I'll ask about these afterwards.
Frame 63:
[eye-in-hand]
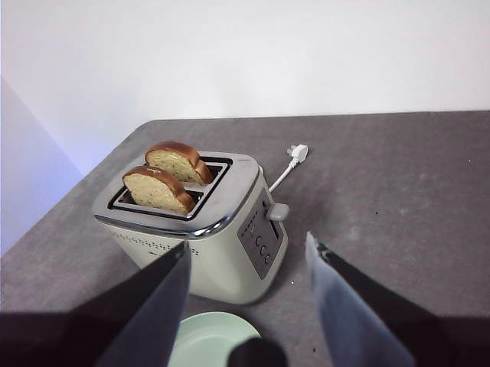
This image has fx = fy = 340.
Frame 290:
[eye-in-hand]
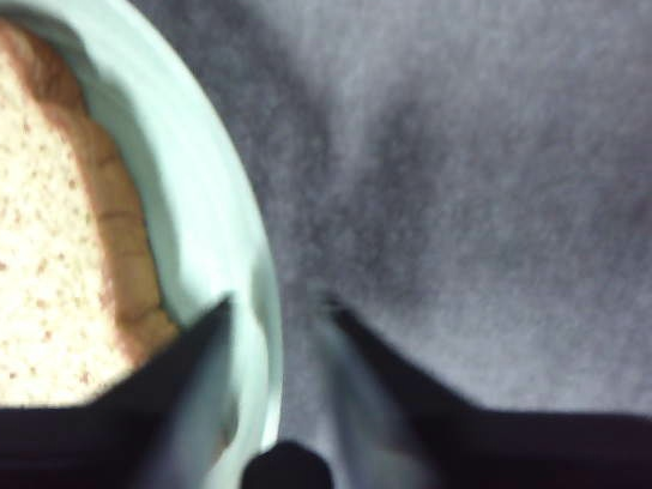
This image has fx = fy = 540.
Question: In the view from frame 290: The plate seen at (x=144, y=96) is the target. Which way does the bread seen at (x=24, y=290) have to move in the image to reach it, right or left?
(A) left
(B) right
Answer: (B) right

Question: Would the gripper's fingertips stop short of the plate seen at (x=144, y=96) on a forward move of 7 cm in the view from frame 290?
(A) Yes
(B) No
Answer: (B) No

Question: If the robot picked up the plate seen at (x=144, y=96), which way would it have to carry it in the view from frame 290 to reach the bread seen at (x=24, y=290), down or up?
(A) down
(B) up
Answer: (A) down

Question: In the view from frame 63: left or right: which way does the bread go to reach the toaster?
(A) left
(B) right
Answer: (B) right

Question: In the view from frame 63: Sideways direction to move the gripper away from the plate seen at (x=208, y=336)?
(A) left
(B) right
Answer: (B) right

